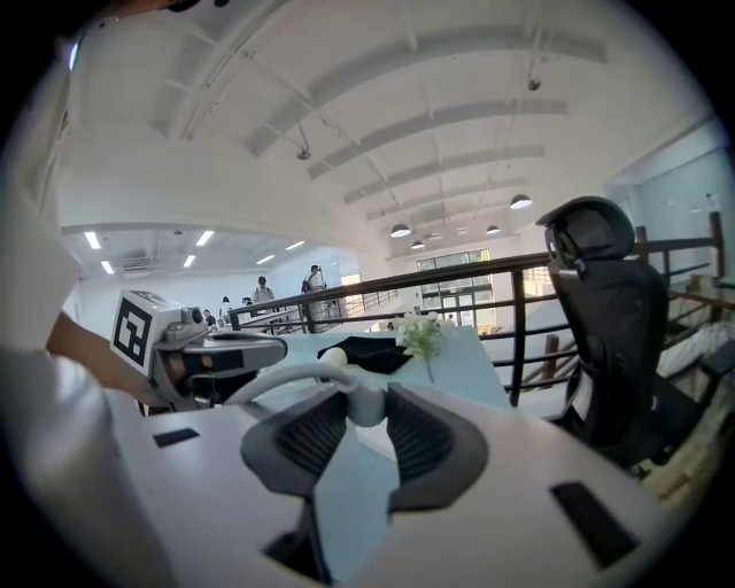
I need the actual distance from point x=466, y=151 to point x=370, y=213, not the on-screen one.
340 centimeters
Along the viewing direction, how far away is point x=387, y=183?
411 centimeters
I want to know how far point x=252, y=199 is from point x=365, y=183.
289 centimeters
